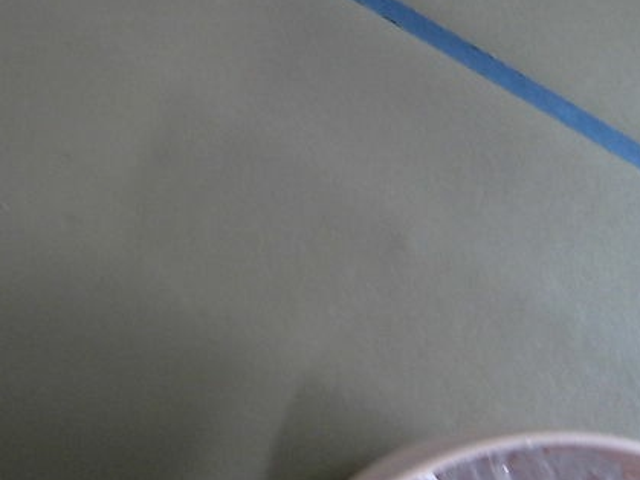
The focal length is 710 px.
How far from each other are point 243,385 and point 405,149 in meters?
0.130

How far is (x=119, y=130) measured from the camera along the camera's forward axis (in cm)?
31.0

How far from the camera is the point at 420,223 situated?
12.92 inches

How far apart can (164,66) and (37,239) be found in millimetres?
96

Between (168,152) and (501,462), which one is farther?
(168,152)

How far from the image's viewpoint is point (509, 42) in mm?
332

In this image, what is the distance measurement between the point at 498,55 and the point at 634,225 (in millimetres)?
101

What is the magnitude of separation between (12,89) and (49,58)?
0.070 ft

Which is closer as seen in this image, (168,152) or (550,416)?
(168,152)

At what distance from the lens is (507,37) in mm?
332

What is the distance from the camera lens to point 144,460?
314mm

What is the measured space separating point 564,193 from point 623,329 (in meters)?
0.069

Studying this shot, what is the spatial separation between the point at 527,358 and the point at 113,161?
209mm

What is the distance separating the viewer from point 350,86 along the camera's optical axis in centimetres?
32.3

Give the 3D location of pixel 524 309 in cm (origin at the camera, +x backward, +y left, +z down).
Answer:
(-33.5, -9.3, 3.2)

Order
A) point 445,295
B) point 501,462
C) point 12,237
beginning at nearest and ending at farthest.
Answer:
point 501,462 → point 12,237 → point 445,295

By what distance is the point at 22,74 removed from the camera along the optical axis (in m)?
0.303

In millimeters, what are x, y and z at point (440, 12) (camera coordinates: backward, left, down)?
(-327, -55, -105)

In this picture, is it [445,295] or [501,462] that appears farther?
[445,295]

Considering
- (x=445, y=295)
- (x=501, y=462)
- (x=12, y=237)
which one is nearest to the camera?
(x=501, y=462)

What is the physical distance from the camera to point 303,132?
320mm

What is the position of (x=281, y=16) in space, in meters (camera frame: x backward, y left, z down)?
(-0.318, 0.017, -0.102)

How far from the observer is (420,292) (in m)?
0.329
